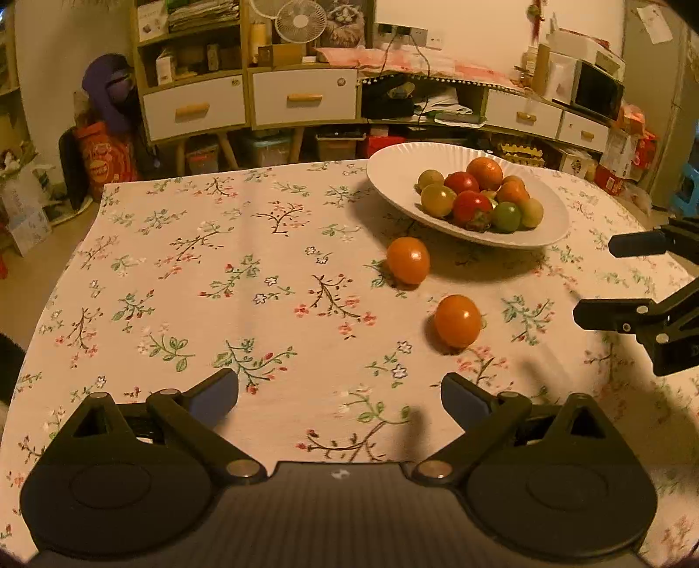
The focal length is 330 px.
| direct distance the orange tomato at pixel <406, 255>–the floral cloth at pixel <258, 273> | 4.3 inches |
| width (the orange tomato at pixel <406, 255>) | 1.2 inches |
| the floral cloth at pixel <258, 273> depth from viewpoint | 9.4 inches |
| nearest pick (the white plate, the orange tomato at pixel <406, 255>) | the orange tomato |
